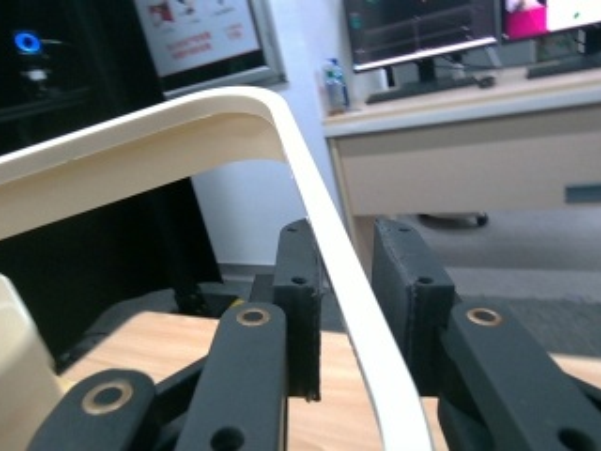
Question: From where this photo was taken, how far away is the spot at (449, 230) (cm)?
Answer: 200.3cm

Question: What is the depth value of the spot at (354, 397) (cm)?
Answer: 48.8cm

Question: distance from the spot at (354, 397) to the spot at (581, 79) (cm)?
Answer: 120.8cm

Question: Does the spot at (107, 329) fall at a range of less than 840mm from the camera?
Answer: no

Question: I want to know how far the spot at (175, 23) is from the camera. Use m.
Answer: 1.592m

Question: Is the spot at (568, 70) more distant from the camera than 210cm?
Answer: no

